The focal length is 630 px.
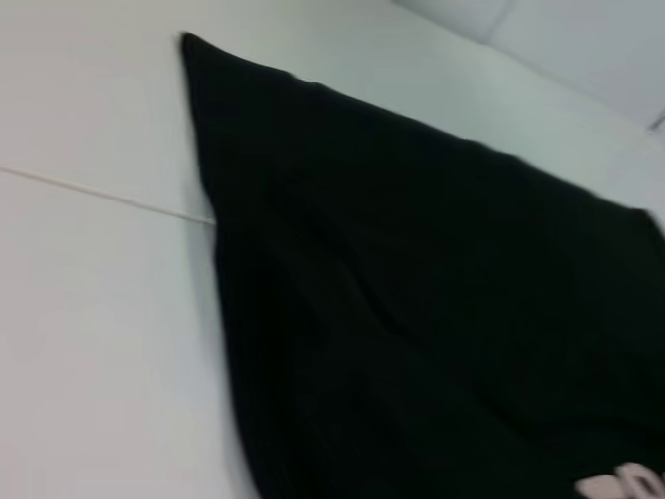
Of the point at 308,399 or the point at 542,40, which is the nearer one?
the point at 308,399

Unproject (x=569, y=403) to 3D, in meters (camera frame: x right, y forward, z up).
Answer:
(0.138, 0.362, -0.085)

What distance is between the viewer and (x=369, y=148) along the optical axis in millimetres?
477

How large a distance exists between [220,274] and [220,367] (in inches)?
2.08

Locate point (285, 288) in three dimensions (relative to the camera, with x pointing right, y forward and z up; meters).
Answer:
(-0.020, 0.307, -0.017)

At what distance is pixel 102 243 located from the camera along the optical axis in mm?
278

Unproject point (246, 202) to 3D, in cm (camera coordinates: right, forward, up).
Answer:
(-4.3, 34.7, 2.8)

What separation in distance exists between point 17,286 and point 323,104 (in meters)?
0.301

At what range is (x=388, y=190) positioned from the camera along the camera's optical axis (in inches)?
17.51

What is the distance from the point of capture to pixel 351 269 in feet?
1.146

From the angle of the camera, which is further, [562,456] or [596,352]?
[596,352]

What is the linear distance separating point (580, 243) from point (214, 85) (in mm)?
334

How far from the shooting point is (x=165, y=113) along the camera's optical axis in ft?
1.236

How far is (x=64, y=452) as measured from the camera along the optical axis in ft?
0.674

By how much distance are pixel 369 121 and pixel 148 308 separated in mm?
300

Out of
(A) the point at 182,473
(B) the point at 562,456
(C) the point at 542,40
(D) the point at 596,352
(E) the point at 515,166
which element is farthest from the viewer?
(C) the point at 542,40

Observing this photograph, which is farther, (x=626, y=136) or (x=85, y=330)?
(x=626, y=136)

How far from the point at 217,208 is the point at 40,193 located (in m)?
0.086

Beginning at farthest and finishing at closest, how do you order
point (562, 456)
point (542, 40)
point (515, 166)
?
1. point (542, 40)
2. point (515, 166)
3. point (562, 456)

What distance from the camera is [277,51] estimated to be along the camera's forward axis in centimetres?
52.9

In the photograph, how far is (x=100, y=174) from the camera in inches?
12.17

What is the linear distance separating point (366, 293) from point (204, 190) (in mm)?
104

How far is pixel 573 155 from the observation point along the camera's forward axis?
0.737 meters
